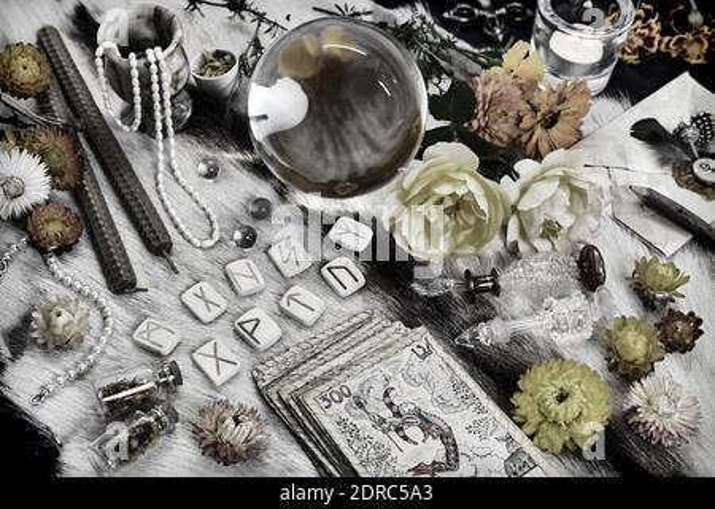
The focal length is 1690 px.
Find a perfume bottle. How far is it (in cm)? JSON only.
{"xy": [510, 279], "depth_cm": 91.9}
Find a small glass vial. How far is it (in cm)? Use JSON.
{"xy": [131, 438], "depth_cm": 85.3}
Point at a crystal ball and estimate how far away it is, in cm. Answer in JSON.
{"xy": [337, 107], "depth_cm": 84.9}
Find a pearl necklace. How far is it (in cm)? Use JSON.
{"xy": [159, 126], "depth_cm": 94.1}
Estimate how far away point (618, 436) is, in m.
0.882
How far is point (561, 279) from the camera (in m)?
0.919
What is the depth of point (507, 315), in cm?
91.8
